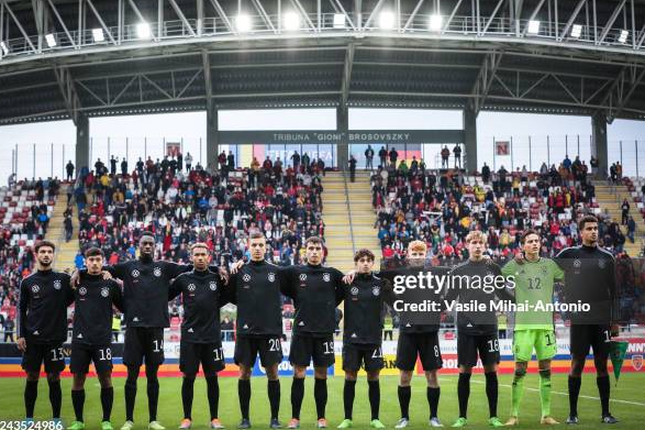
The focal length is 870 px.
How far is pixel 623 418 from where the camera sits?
12.5 metres

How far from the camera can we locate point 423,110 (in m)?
47.2

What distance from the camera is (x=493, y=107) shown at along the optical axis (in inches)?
1867

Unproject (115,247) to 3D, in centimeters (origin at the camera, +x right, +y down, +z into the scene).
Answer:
(-868, 138, 3663)

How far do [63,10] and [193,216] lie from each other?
1076 centimetres

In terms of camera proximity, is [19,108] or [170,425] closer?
[170,425]

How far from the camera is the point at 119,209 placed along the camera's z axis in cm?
3969

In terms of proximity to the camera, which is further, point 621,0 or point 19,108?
point 19,108

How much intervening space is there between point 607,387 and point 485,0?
3074cm

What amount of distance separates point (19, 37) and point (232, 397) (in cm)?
2535

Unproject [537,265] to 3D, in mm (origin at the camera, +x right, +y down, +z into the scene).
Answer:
(2948, 692, 11953)

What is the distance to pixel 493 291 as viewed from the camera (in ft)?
39.2

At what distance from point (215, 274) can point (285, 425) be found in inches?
88.0

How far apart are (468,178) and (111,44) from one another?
1888 cm

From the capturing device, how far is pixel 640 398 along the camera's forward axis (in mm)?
16888

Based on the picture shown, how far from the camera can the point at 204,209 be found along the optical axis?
1580 inches

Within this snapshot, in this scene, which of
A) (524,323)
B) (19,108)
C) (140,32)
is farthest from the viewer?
(19,108)

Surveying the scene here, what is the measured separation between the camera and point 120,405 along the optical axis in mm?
16294

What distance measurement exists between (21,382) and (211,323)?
1418 cm

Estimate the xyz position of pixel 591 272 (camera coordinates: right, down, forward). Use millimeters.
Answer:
(3687, 783, 11963)

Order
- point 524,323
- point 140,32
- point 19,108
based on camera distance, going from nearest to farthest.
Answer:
1. point 524,323
2. point 140,32
3. point 19,108

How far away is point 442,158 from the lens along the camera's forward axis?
46.1 m
